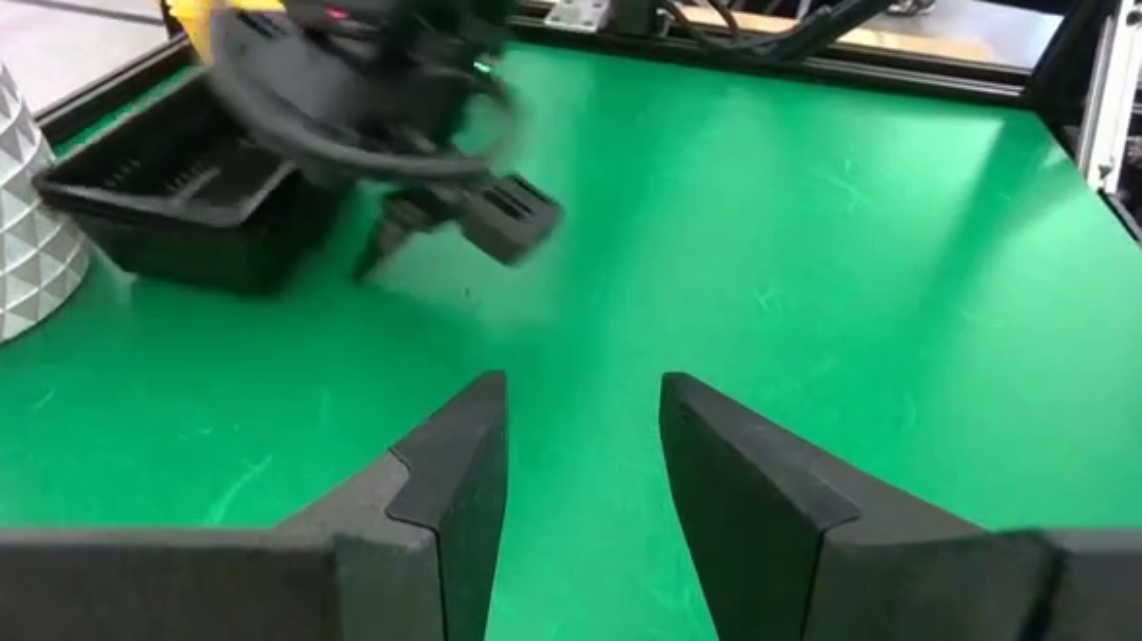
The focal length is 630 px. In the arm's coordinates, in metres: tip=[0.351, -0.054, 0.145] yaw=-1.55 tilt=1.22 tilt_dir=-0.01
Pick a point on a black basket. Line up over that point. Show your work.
Black basket: pixel (202, 212)
Going straight down, the gripper lands: below the image
Offset right in the image ≈ -0.153 m
Offset up in the image ≈ 0.172 m
Image right, in the arm's axes = (cos(yaw), sin(yaw)) = (cos(-1.55), sin(-1.55)) = (0.021, -1.000)
Image up, in the arm's axes = (-sin(yaw), cos(yaw)) = (1.000, 0.021)
Move = offset right * image right + offset up * image up = -0.153 * (0.021, -1.000) + 0.172 * (1.000, 0.021) = (0.169, 0.157) m
Target = tip + move = (0.351, -0.054) + (0.169, 0.157) = (0.520, 0.103) m
Distance to move = sqrt(0.169^2 + 0.157^2) = 0.231 m
Already lined up (within 0.02 m)? 0.231 >= 0.02, so no
